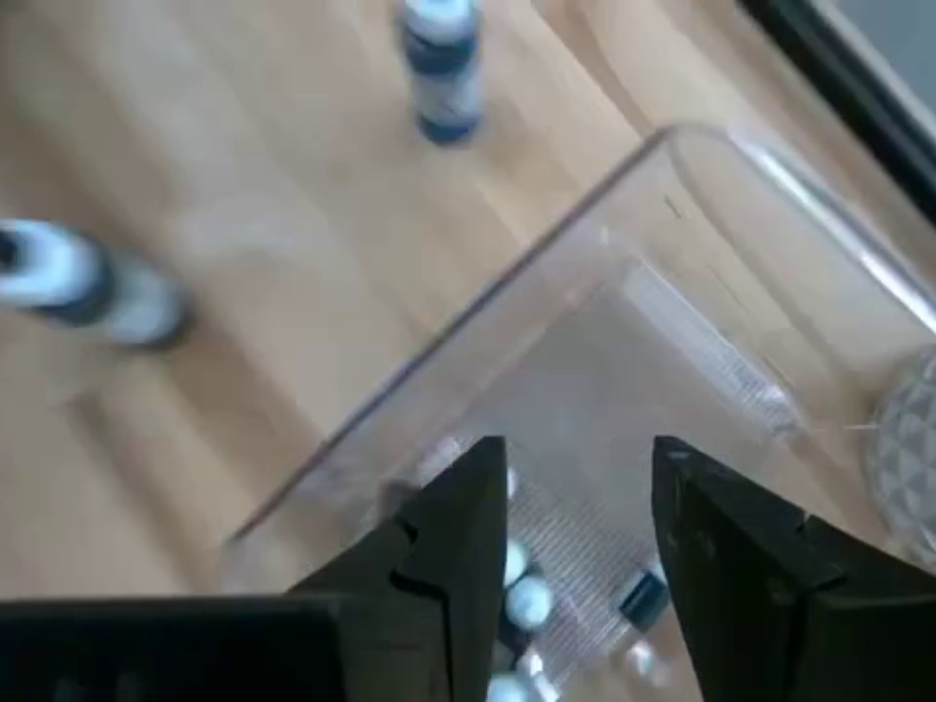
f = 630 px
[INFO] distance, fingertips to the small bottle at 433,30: 7.9in
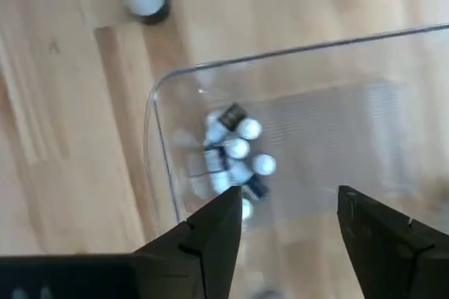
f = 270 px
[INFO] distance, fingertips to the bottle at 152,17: 9.3in
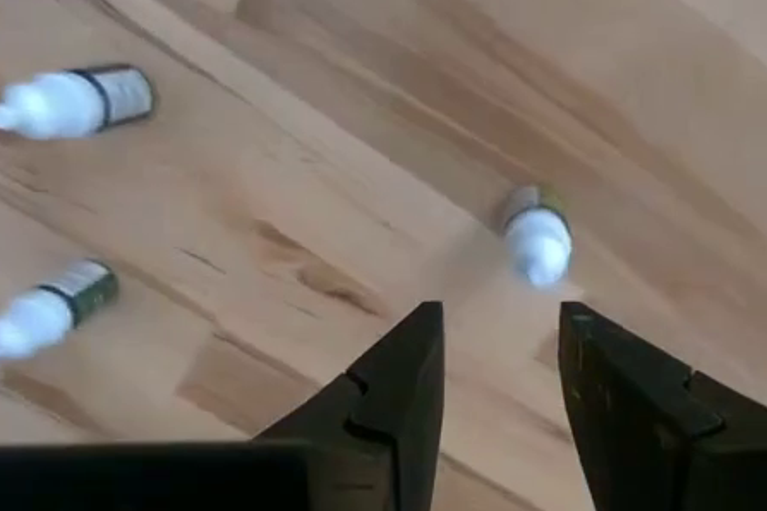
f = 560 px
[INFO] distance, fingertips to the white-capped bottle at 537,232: 1.8in
